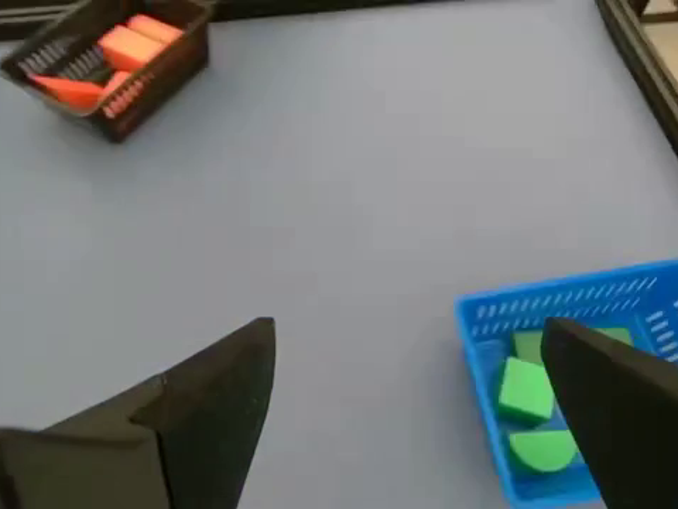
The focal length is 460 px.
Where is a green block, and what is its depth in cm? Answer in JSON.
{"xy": [527, 395], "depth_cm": 25.3}
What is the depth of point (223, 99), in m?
0.412
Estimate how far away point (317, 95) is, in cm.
41.2
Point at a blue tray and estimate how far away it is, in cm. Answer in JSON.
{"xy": [656, 299], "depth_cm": 28.7}
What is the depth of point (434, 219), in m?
0.348
